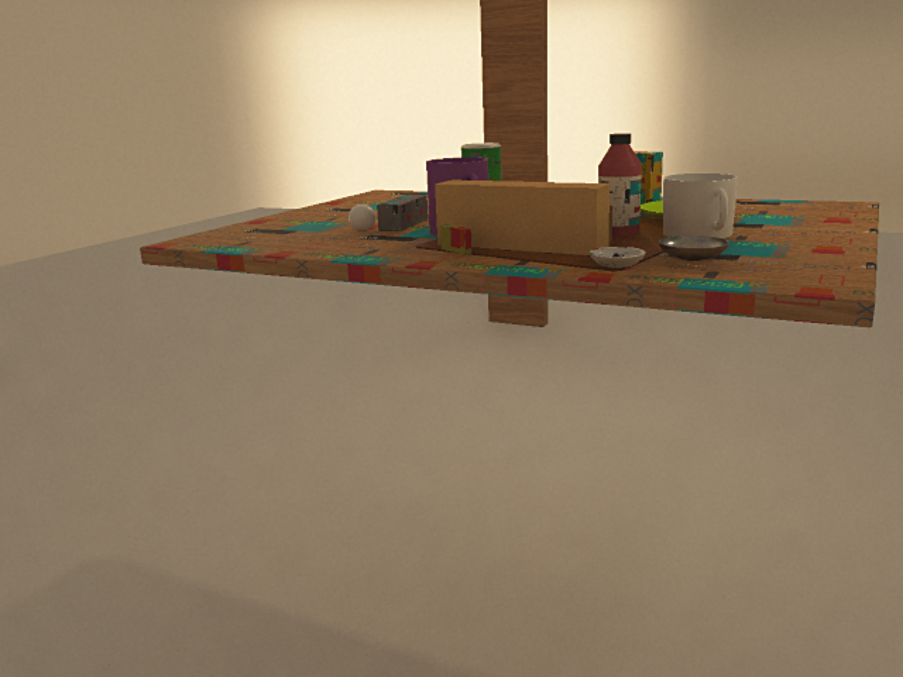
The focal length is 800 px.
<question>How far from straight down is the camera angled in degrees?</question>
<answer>72</answer>
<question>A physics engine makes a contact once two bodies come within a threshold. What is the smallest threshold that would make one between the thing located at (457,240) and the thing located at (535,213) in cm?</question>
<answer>1.4</answer>
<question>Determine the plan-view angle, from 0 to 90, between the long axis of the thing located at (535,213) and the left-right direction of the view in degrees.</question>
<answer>29</answer>
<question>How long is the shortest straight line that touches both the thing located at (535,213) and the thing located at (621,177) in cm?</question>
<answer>8.6</answer>
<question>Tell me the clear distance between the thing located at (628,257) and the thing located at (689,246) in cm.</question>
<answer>2.8</answer>
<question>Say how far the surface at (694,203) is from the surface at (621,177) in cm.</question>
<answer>10.7</answer>
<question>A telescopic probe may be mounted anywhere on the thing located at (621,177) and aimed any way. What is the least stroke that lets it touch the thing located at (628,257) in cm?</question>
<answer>14.4</answer>
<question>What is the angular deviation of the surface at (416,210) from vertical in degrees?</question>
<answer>0</answer>
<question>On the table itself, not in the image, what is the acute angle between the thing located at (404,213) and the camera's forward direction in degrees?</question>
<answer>20</answer>
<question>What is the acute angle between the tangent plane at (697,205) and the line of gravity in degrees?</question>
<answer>1</answer>
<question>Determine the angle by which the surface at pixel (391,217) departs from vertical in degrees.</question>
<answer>0</answer>
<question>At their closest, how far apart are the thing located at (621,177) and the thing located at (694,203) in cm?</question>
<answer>3.1</answer>
